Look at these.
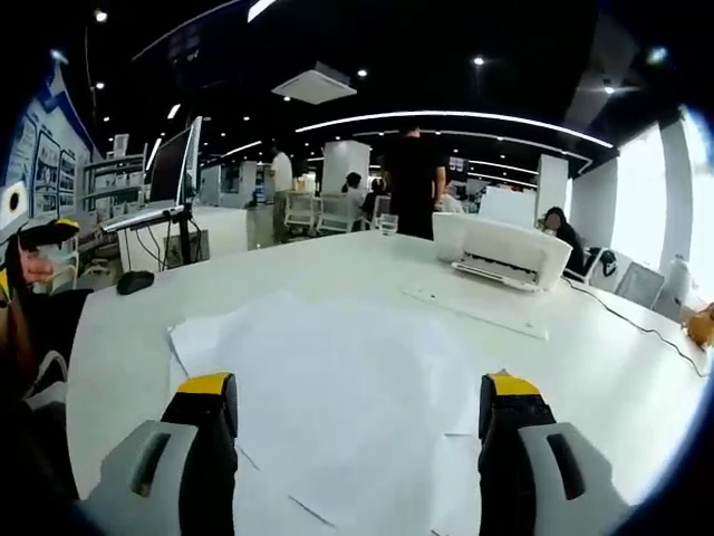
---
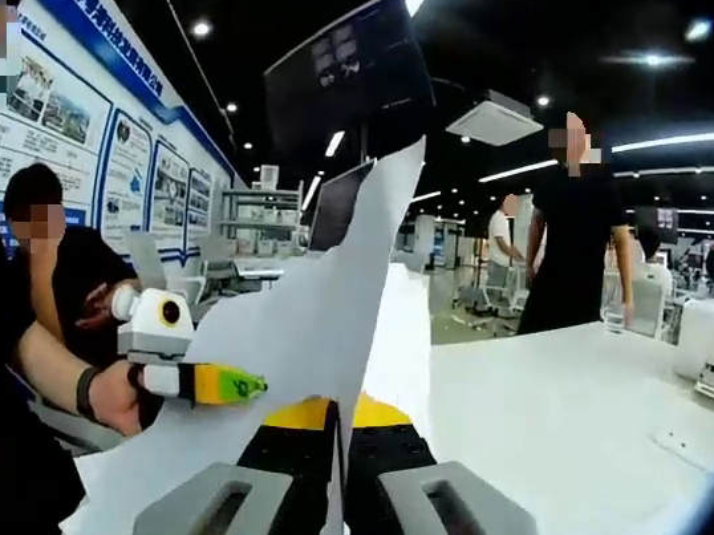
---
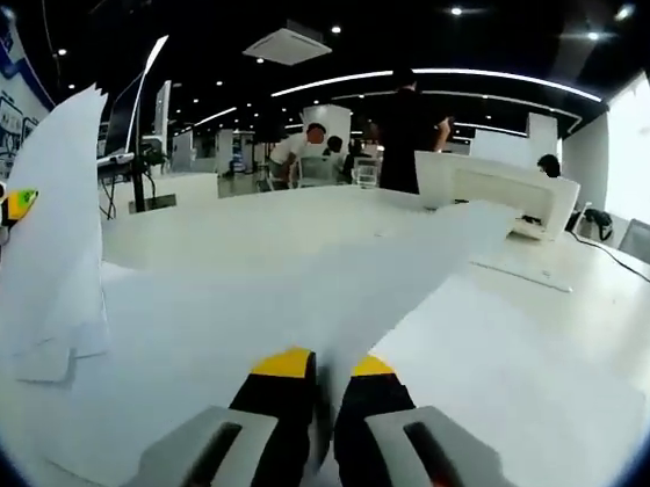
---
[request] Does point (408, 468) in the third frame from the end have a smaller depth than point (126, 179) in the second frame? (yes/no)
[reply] yes
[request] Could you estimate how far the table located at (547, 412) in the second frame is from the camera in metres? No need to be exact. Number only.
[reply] 0.27
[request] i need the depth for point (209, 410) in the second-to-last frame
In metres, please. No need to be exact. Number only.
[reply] 0.17
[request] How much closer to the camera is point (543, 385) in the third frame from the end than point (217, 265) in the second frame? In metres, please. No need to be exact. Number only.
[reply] 3.42
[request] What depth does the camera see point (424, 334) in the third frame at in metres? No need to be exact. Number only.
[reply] 0.14
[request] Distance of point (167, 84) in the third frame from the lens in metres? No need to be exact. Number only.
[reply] 2.20
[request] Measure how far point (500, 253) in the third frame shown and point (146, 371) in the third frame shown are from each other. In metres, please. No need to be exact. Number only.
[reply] 0.42
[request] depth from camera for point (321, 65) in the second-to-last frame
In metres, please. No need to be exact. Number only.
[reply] 0.63
